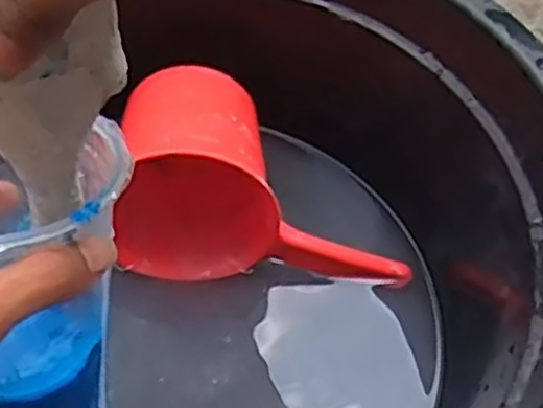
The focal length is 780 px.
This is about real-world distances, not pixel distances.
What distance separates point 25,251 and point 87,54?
0.067 metres

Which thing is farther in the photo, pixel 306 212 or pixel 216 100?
pixel 306 212

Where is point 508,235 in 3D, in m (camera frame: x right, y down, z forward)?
(0.163, 0.022, 0.541)

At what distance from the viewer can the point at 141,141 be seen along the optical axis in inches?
22.93

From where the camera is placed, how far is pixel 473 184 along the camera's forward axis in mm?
584

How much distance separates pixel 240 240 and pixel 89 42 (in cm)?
42.8

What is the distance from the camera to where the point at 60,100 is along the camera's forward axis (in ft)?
0.836

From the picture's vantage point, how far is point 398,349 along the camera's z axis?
2.418ft

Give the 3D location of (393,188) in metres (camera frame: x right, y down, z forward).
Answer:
(0.105, -0.013, 0.675)

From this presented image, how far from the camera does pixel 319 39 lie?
0.657 m

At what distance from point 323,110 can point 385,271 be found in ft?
0.511

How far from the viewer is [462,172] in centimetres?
59.4

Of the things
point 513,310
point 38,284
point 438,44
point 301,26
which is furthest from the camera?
point 301,26

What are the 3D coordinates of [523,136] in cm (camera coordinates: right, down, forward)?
(17.0, -4.6, 53.2)

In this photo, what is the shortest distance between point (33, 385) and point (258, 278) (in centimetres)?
34.8

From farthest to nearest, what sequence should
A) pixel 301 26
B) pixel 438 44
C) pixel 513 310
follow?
pixel 301 26
pixel 438 44
pixel 513 310

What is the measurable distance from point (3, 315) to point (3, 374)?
0.265 feet

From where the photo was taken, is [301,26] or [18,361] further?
[301,26]

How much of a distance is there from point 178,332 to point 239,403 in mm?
77

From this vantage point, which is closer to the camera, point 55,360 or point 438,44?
point 55,360

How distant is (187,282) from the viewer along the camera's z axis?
0.645 metres

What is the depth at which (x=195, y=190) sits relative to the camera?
71.3 cm

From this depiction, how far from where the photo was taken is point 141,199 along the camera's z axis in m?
0.698
